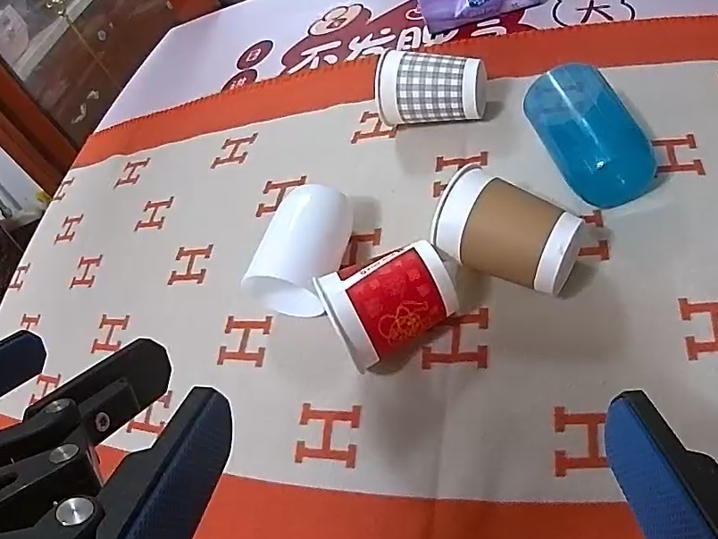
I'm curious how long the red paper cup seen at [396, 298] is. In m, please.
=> approx. 0.080 m
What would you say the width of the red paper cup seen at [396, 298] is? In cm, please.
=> approx. 5.6 cm
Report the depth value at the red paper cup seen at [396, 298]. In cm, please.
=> approx. 34.3 cm
